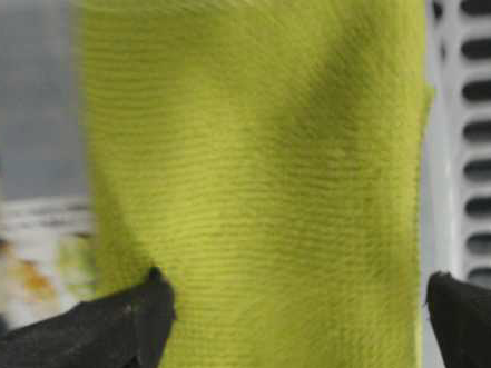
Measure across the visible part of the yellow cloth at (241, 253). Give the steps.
True size ~ 7.6 cm
Endpoints: (98, 253), (418, 253)
Size in pixels = 418 - 98 = 320 px
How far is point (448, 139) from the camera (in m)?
0.229
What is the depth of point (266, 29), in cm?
14.2
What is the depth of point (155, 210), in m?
0.166
